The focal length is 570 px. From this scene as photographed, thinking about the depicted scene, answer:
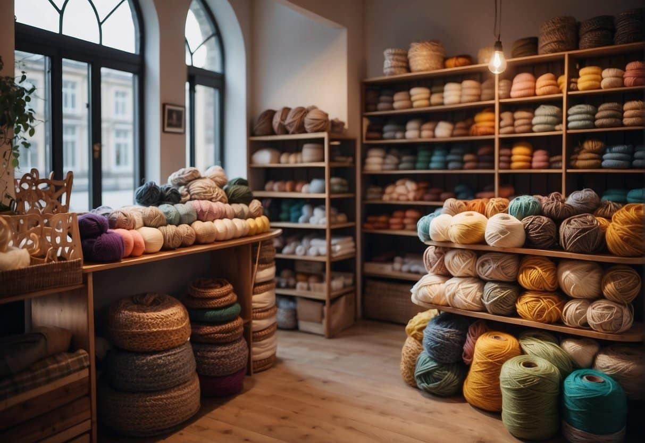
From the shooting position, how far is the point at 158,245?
9.70 feet

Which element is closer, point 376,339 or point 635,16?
point 635,16

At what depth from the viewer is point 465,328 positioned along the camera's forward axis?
327cm

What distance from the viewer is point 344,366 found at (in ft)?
12.6

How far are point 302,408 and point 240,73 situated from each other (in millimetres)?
3040

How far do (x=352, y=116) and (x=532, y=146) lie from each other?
1.45 m

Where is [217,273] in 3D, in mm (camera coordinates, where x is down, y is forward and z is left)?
(340, 3766, 687)

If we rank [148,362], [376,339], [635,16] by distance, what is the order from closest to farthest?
[148,362] → [635,16] → [376,339]

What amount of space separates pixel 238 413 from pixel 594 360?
1868 mm

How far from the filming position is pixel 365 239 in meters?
5.15

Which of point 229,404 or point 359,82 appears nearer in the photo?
point 229,404

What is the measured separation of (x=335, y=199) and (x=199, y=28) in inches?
72.3

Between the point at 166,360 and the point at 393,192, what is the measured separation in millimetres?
2608

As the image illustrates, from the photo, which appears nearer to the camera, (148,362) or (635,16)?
(148,362)

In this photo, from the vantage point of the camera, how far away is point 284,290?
4.75 m

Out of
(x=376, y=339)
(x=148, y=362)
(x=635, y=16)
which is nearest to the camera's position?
(x=148, y=362)

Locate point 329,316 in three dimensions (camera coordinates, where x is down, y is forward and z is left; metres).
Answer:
(0.75, 4.54, -0.05)

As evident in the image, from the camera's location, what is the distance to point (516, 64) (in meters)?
4.28

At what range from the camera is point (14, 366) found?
2.30 metres

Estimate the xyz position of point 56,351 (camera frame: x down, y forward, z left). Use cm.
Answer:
(57, 253, 117)

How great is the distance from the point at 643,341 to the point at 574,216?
27.3 inches

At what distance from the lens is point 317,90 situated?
4875 millimetres

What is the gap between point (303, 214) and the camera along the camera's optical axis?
476 centimetres
